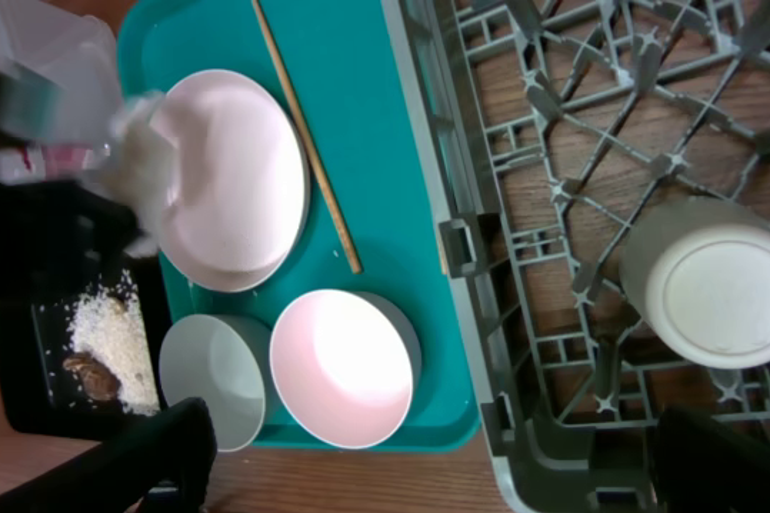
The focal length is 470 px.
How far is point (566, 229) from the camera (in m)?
0.301
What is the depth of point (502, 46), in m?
0.298
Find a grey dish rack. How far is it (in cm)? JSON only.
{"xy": [570, 400], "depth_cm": 30.4}
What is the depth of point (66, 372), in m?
0.539
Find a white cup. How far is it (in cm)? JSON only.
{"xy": [716, 279], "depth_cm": 17.2}
